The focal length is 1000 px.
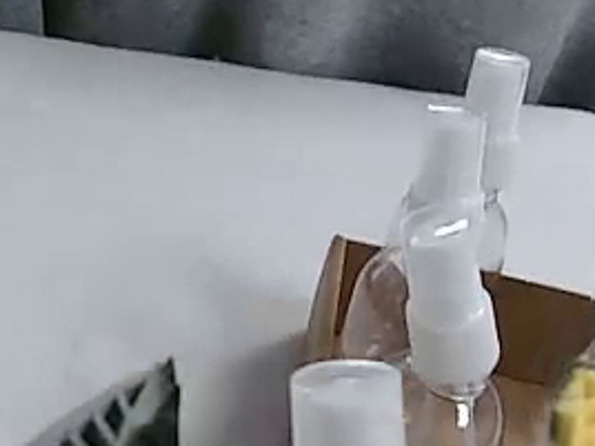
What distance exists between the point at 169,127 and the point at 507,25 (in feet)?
0.858

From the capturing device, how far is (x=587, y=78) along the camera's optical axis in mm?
721

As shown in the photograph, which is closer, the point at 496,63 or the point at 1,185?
the point at 496,63

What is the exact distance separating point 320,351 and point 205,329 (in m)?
0.069

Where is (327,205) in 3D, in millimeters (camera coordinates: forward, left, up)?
(531, -16, 9)

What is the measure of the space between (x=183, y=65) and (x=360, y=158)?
132 millimetres

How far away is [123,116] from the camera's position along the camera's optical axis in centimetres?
56.5

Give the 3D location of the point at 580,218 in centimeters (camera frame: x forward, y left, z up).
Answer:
(57.7, -16.1, 0.3)

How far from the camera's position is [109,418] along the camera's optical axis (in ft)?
0.375

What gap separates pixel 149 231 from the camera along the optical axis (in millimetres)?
494

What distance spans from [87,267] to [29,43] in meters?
0.205

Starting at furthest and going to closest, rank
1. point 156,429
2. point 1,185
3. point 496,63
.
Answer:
point 1,185
point 496,63
point 156,429

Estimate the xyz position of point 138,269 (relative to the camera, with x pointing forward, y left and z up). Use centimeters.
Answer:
(47.3, 7.5, -2.2)

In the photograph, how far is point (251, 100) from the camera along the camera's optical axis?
597 millimetres

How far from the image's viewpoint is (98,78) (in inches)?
23.26

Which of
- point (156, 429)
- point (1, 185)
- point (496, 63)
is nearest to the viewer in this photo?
point (156, 429)

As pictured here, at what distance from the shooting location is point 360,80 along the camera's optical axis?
69.3cm

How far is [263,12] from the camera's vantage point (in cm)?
66.0

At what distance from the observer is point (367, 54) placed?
68.4cm

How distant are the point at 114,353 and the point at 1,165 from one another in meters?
0.140

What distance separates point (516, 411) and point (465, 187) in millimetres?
167
